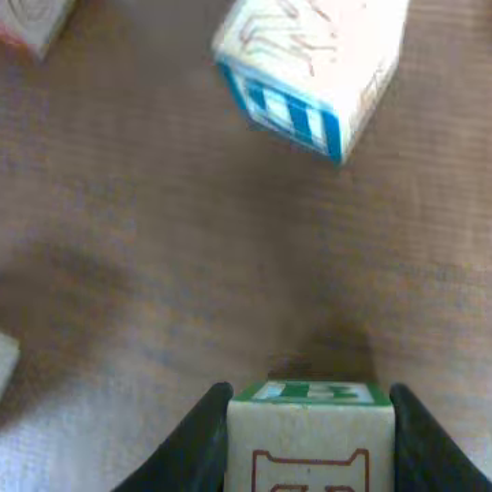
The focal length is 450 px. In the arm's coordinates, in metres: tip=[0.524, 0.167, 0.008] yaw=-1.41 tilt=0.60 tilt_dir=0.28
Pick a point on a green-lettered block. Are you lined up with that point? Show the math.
Green-lettered block: pixel (312, 451)
Spot straight below the gripper: (306, 407)
Offset right in the picture ≈ 0.002 m
Offset up in the picture ≈ -0.003 m
Picture right, in the arm's axes = (cos(yaw), sin(yaw)) = (cos(-1.41), sin(-1.41)) = (0.160, -0.987)
Picture up, in the arm's axes = (-sin(yaw), cos(yaw)) = (0.987, 0.160)
Move = offset right · picture right + offset up · picture up = 0.002 · (0.160, -0.987) + (-0.003) · (0.987, 0.160) = (-0.003, -0.002) m
Goal = tip + move = (0.524, 0.167) + (-0.003, -0.002) = (0.521, 0.165) m
Length of the move = √((-0.003)² + (-0.002)²) = 0.004 m
Lined up (within 0.02 m)? 0.004 < 0.02, so yes
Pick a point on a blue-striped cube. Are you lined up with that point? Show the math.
Blue-striped cube: pixel (312, 69)
Spot straight below the gripper: (306, 407)
Offset right in the picture ≈ 0.002 m
Offset up in the picture ≈ 0.067 m
Picture right, in the arm's axes = (cos(yaw), sin(yaw)) = (cos(-1.41), sin(-1.41)) = (0.160, -0.987)
Picture up, in the arm's axes = (-sin(yaw), cos(yaw)) = (0.987, 0.160)
Move = offset right · picture right + offset up · picture up = 0.002 · (0.160, -0.987) + 0.067 · (0.987, 0.160) = (0.066, 0.009) m
Goal = tip + move = (0.524, 0.167) + (0.066, 0.009) = (0.590, 0.176) m
Length of the move = √(0.066² + 0.009²) = 0.067 m
Lined up (within 0.02 m)? 0.067 ≥ 0.02, so no
